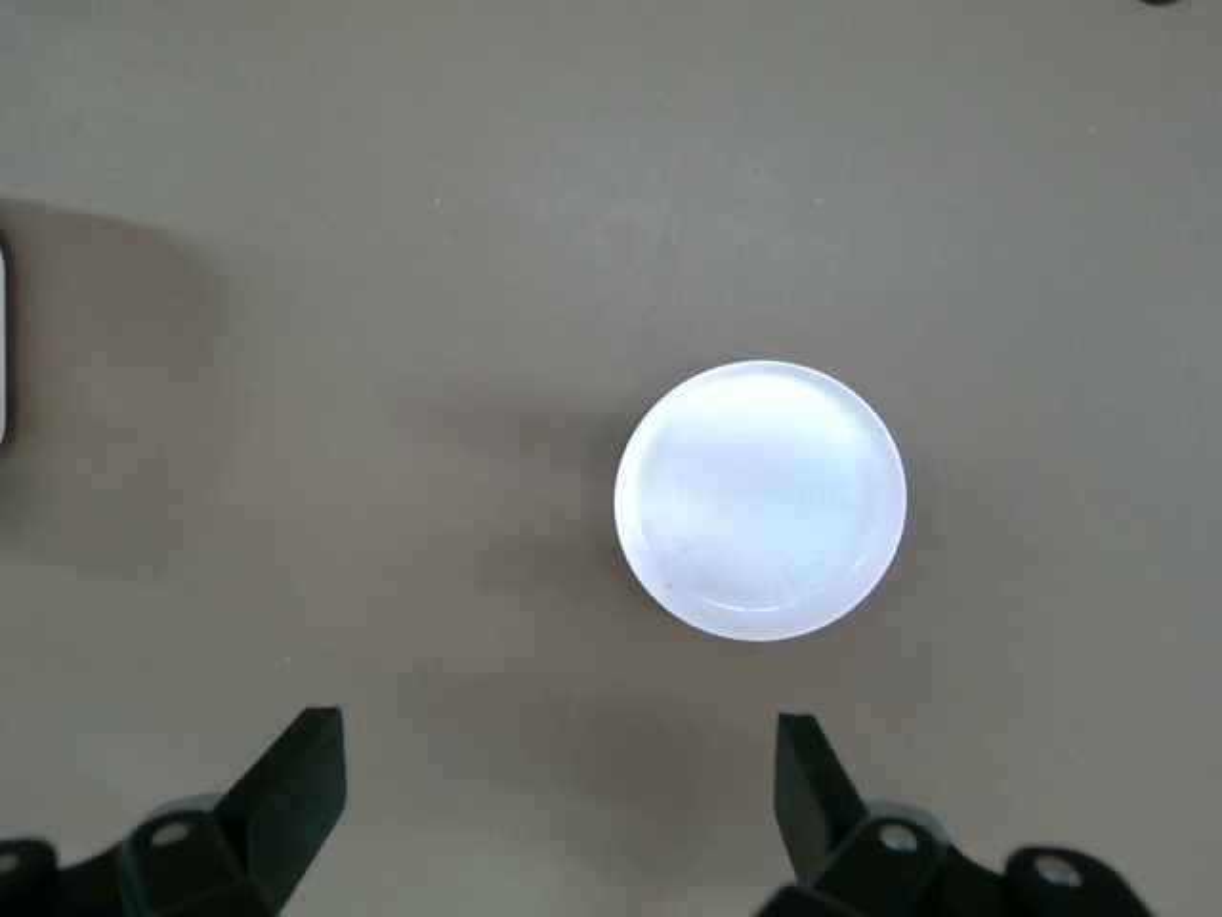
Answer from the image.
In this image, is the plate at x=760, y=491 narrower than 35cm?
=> yes
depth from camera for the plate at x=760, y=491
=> ~486mm
